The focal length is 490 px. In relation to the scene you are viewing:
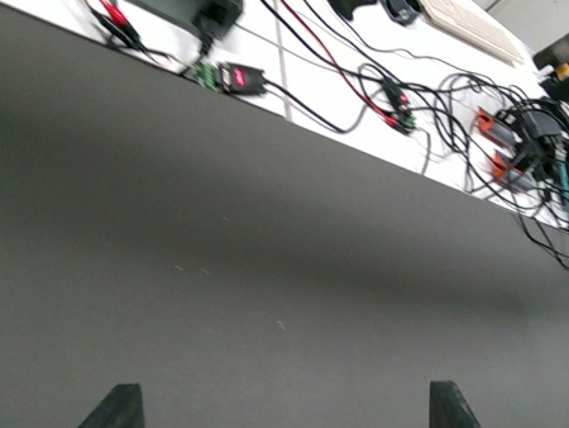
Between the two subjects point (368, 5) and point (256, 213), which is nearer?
point (256, 213)

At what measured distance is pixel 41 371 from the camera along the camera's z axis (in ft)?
1.05

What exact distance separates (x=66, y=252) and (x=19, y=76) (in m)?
0.15

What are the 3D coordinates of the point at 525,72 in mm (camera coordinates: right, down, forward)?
(667, -391, 1318)

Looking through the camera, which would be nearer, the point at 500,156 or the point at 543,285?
the point at 543,285

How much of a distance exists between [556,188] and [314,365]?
778 mm

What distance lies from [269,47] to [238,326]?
37.8 cm

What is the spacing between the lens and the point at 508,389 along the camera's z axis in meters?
0.61

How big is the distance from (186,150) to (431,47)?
690 mm

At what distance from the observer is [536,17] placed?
2261mm

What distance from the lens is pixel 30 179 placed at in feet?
1.23

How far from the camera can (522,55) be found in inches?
53.41

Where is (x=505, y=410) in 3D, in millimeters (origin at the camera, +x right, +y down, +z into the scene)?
(276, 247, 587)

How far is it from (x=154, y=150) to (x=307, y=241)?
177 millimetres

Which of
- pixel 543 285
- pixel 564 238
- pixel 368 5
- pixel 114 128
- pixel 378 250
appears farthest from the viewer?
pixel 564 238

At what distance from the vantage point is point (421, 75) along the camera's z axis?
2.895 feet

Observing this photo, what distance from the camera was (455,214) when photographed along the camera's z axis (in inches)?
28.60

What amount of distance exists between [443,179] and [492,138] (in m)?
0.25

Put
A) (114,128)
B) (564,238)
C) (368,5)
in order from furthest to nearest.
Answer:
(564,238)
(368,5)
(114,128)

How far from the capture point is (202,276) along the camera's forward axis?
422 millimetres

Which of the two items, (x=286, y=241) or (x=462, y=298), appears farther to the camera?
(x=462, y=298)

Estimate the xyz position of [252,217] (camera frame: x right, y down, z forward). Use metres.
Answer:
(-0.031, 0.003, 0.485)

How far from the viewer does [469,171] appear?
82.6 centimetres
